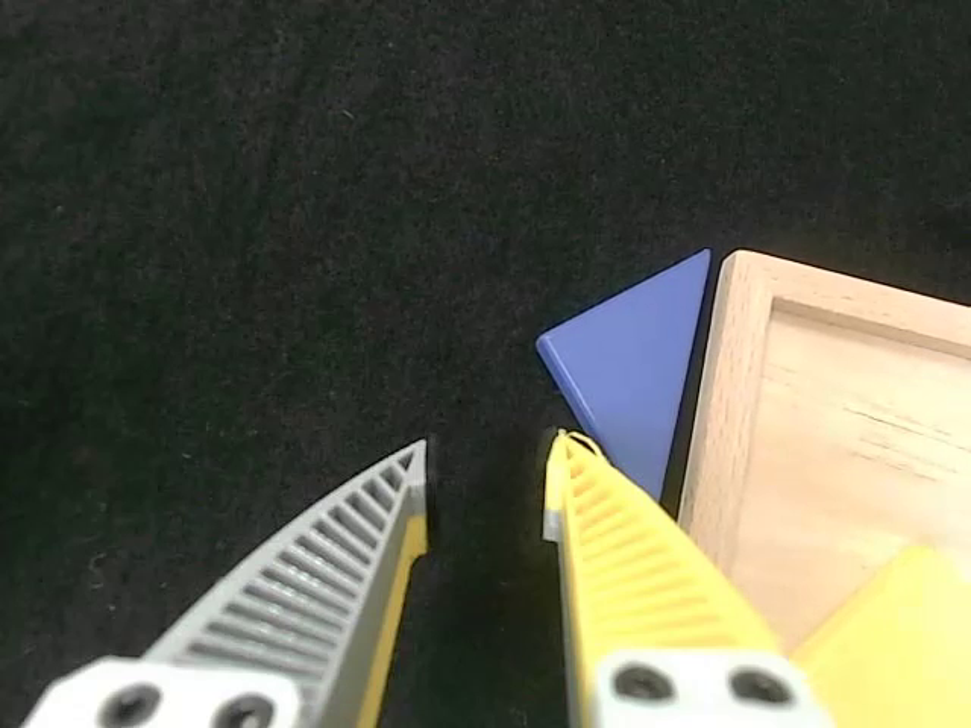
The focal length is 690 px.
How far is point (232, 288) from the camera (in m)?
0.157
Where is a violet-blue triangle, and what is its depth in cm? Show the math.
Location: (636, 366)
Opposite edges: (536, 342), (686, 374)
Span in the image = sqrt((686 - 536)^2 + (374 - 342)^2) = 153 px
True span ≈ 3.4 cm
Depth = focal length * true span / span in the image = 690 * 3.4 / 153 = 15.3 cm
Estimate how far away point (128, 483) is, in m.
0.146
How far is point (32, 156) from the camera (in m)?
0.161
